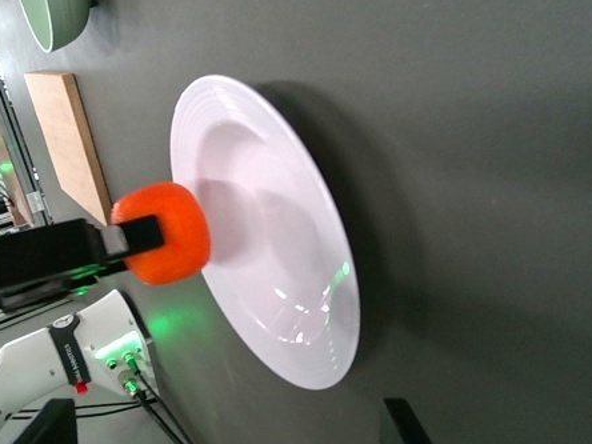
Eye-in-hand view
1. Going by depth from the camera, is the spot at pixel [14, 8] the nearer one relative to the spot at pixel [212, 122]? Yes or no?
No
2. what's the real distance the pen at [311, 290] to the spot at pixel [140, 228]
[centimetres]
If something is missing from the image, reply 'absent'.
absent
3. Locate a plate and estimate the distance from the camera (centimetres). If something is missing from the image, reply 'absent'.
[280, 260], 37cm
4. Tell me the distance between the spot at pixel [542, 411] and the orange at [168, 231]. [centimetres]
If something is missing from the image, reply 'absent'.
Estimated: 24cm.
